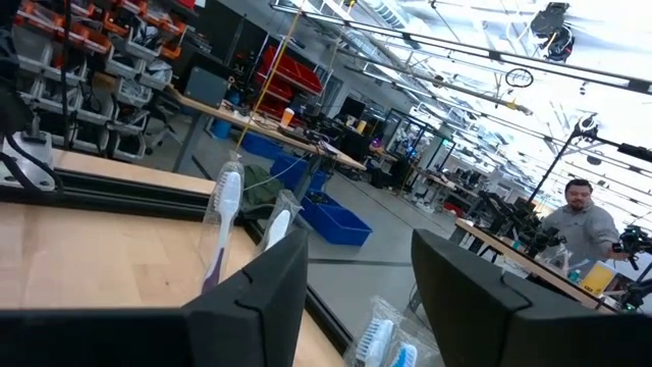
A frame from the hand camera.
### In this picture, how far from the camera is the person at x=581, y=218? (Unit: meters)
The depth is 2.362 meters.

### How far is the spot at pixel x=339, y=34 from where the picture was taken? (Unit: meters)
Around 5.238 meters.

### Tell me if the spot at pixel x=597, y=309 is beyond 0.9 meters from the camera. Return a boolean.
True

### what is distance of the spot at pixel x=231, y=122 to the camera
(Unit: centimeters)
Looks like 204.6 centimeters.

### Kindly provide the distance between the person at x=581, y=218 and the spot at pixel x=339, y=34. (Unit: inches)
approx 167.1 inches

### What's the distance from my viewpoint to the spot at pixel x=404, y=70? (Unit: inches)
It's 214.4 inches away.

